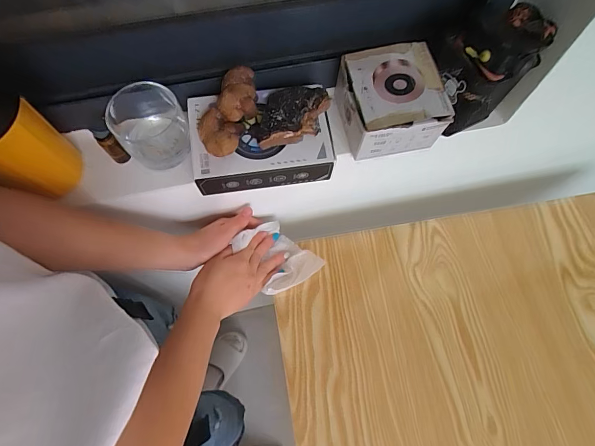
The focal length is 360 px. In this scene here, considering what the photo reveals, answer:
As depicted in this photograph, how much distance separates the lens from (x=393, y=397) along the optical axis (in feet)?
1.486

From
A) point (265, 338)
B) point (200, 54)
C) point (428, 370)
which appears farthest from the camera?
point (265, 338)

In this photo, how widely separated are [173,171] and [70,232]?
12.4 cm

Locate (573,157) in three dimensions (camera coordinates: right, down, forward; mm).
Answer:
(462, -110, 603)

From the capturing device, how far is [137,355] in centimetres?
25.7

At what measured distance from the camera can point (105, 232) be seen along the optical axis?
375 millimetres

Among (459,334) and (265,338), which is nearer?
(459,334)

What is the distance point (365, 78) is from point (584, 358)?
45.8cm

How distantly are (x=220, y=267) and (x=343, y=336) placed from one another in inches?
7.42

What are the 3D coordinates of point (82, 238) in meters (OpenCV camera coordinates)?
(-0.213, 0.016, 0.356)

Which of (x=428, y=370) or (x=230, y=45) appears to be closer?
(x=230, y=45)

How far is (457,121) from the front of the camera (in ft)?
1.426

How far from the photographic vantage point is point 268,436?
1.110 metres

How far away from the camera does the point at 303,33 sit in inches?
16.01

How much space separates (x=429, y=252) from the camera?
531 millimetres

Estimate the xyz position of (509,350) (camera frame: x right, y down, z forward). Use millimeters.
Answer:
(280, 168, 475)

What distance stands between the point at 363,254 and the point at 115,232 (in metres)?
0.325

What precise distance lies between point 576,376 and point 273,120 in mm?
498

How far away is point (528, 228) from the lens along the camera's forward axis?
1.758 feet

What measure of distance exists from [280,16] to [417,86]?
0.167 meters

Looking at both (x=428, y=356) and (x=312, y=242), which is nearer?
(x=428, y=356)

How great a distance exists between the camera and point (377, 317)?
0.493 metres

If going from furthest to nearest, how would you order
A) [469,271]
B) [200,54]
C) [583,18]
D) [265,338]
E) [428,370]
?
[265,338], [469,271], [428,370], [200,54], [583,18]
